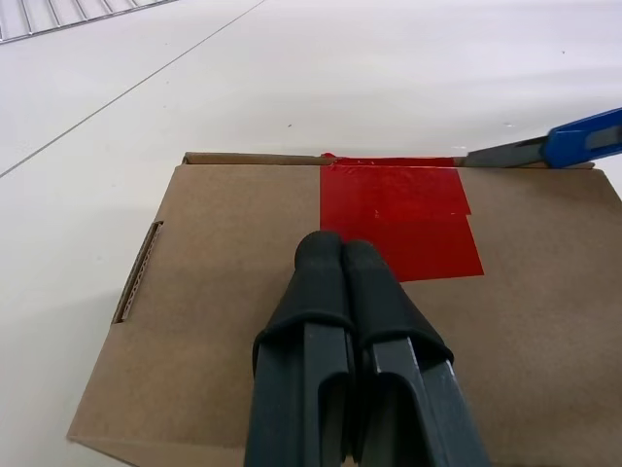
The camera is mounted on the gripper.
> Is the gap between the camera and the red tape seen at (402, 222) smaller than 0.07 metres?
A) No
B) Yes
A) No
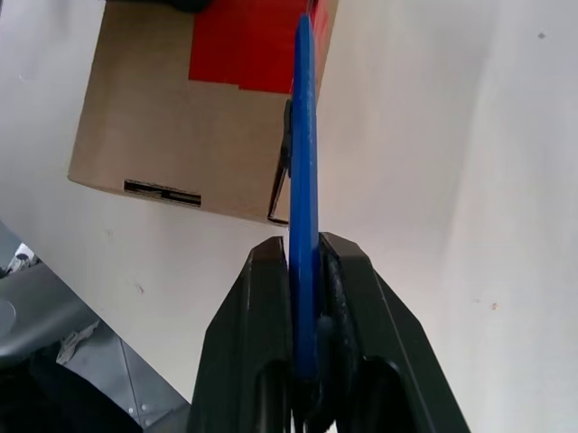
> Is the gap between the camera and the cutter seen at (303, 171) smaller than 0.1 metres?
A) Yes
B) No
A) Yes
